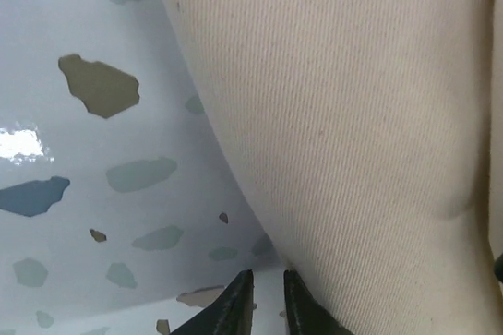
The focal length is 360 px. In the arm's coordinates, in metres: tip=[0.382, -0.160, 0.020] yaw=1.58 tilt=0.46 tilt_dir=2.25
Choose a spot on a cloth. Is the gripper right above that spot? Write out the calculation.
Cloth: at (397, 127)
Where the gripper would land: (264, 266)
Error right in the picture ≈ 0.035 m
Error up in the picture ≈ 0.066 m
Picture right, in the arm's axes = (cos(yaw), sin(yaw)) = (cos(1.58), sin(1.58)) = (-0.009, 1.000)
Picture up, in the arm's axes = (-sin(yaw), cos(yaw)) = (-1.000, -0.009)
Move = error right × picture right + error up × picture up = 0.035 × (-0.009, 1.000) + 0.066 × (-1.000, -0.009) = (-0.066, 0.034) m
Goal = tip + move = (0.382, -0.160) + (-0.066, 0.034) = (0.316, -0.126) m
Distance to move = √((-0.066)² + 0.034²) = 0.074 m
Lined up (within 0.02 m)? 0.074 ≥ 0.02, so no
